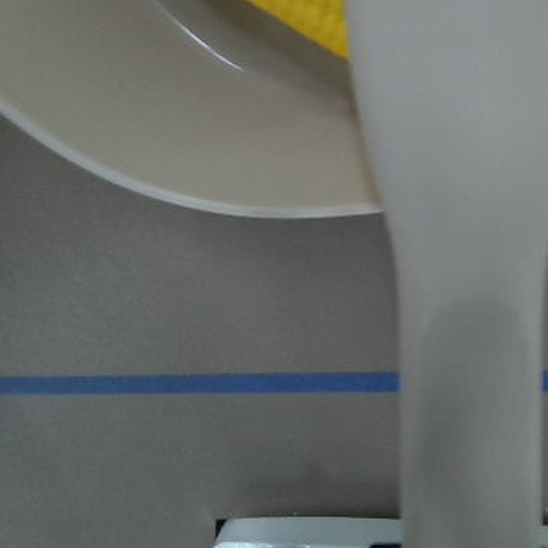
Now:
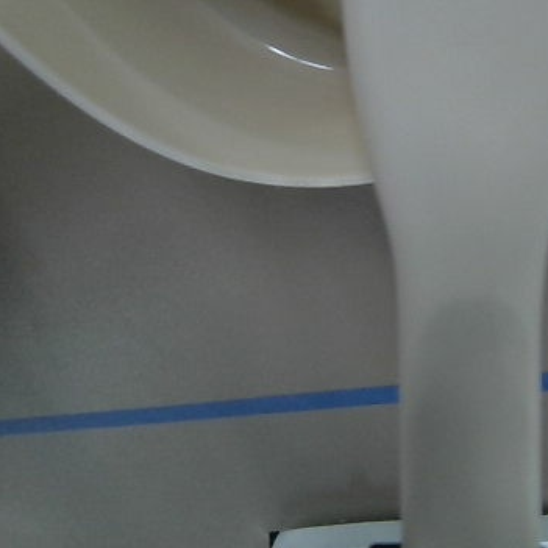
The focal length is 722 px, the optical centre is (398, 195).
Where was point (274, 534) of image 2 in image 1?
[220, 522]
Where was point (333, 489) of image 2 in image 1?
[287, 479]
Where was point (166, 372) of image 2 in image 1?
[112, 339]
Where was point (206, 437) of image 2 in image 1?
[153, 414]
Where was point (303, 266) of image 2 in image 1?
[266, 233]
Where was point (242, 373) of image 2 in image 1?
[195, 347]
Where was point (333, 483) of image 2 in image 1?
[287, 472]
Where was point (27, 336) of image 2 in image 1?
out of view
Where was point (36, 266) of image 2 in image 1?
out of view
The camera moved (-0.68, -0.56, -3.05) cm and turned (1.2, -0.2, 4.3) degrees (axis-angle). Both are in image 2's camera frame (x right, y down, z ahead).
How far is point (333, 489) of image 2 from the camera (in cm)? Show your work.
In image 1: (287, 479)
Lens distortion: small
Without the rotation = (287, 479) rotated by (-1.2, 0.2, -4.3) degrees = (311, 504)
Shift in x = 311 − 333 = -22 px
Pixels from centre = 311 − 398 = -87 px
Depth = (focal length × move right − pixels from centre × move ahead) ÷ shift = (722 × (-0.68) − (-87) × (-3.05)) ÷ (-22) = (-490.96 − 265.35) ÷ (-22) = -756.31 ÷ (-22) = 34.4 cm
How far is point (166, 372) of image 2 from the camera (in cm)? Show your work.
In image 1: (112, 339)
Lens distortion: small
Without the rotation = (112, 339) rotated by (-1.2, 0.2, -4.3) degrees = (126, 376)
Shift in x = 126 − 166 = -40 px
Pixels from centre = 126 − 398 = -272 px
Depth = (focal length × move right − pixels from centre × move ahead) ÷ shift = (722 × (-0.68) − (-272) × (-3.05)) ÷ (-40) = (-490.96 − 829.6) ÷ (-40) = -1320.56 ÷ (-40) = 33.0 cm
